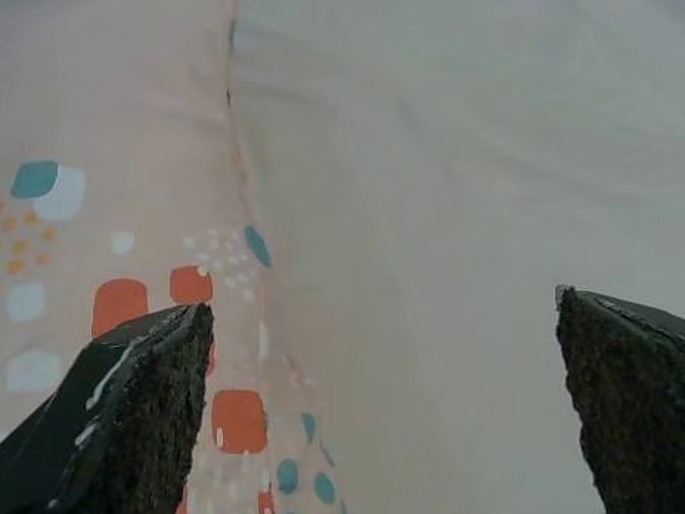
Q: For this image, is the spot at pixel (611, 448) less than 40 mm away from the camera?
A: No
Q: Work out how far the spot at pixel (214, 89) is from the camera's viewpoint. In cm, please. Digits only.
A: 44.7
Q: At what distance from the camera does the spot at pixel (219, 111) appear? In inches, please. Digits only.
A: 17.2
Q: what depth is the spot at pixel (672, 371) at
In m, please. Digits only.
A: 0.074
